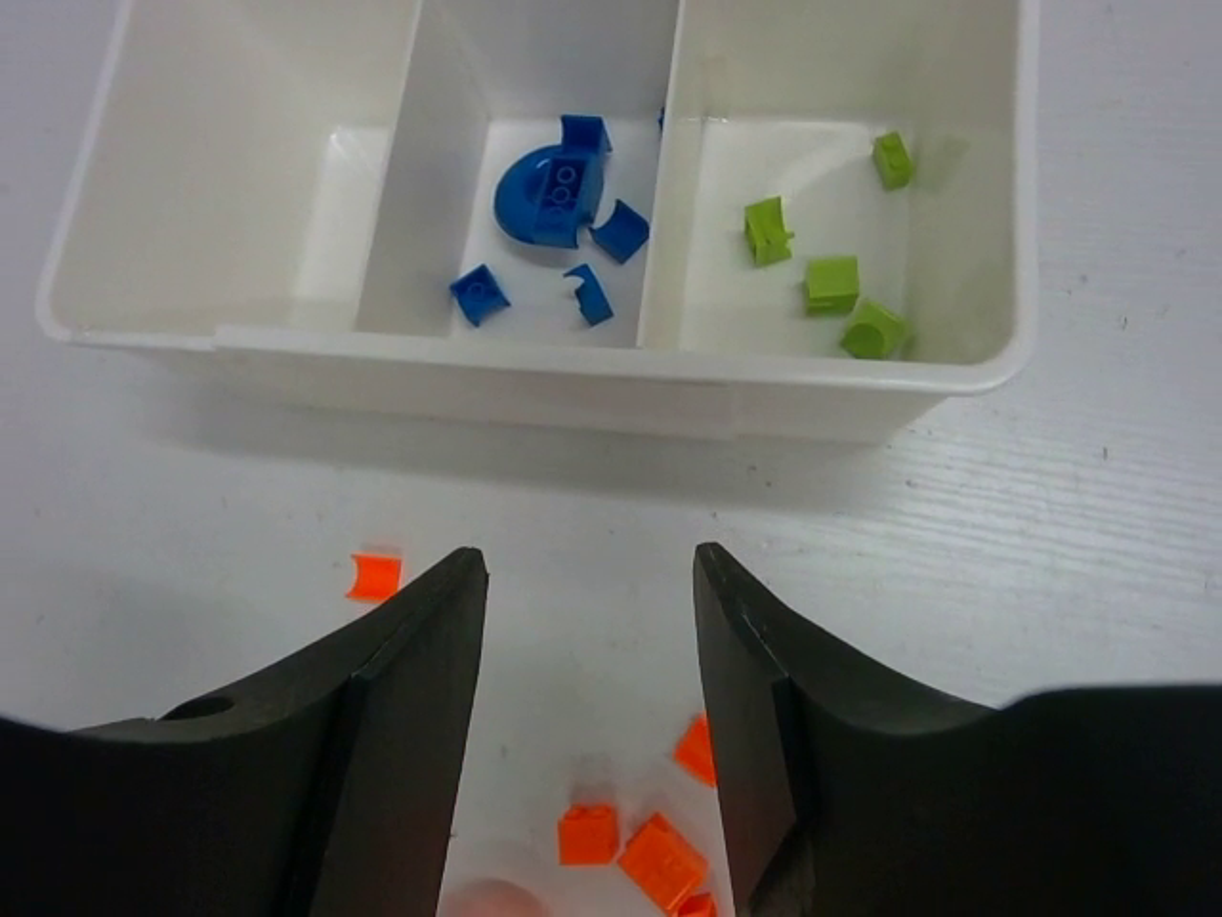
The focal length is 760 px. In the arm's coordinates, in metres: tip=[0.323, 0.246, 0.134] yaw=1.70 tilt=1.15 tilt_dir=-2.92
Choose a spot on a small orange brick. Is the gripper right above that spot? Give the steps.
Small orange brick: pixel (587, 831)
Where the gripper would land: (668, 606)
Offset right in the picture ≈ -0.026 m
Offset up in the picture ≈ -0.069 m
Picture right, in the arm's axes = (cos(yaw), sin(yaw)) = (cos(1.70), sin(1.70)) = (-0.129, 0.992)
Picture up, in the arm's axes = (-sin(yaw), cos(yaw)) = (-0.992, -0.129)
Move = offset right × picture right + offset up × picture up = -0.026 × (-0.129, 0.992) + (-0.069) × (-0.992, -0.129) = (0.072, -0.017) m
Goal = tip + move = (0.323, 0.246) + (0.072, -0.017) = (0.395, 0.229) m
Distance to move = √(0.072² + (-0.017)²) = 0.074 m
Lined up (within 0.02 m)? 0.074 ≥ 0.02, so no
